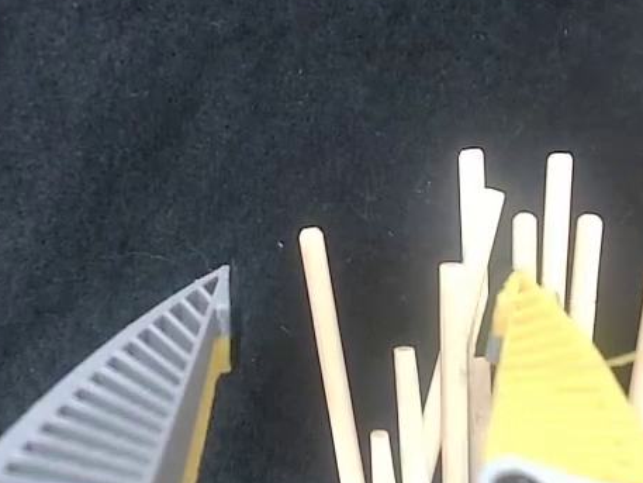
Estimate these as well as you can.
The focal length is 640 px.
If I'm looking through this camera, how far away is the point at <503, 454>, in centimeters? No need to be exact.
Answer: 8
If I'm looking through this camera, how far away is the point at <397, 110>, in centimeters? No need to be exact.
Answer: 15
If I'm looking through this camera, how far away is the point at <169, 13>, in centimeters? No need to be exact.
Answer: 15
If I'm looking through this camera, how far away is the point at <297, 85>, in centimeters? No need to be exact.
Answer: 15
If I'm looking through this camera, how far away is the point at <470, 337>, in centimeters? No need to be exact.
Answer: 15
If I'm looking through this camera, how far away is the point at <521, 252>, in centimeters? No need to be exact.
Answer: 16
